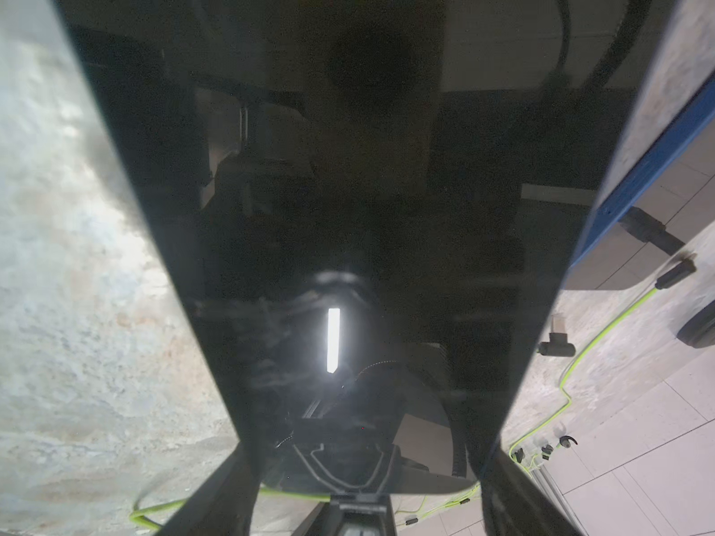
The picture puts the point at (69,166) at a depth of 5.5 centimetres.
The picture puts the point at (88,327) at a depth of 7.6 centimetres.
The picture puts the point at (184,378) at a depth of 9.9 centimetres.
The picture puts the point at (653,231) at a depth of 11.7 centimetres.
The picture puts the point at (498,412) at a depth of 8.1 centimetres.
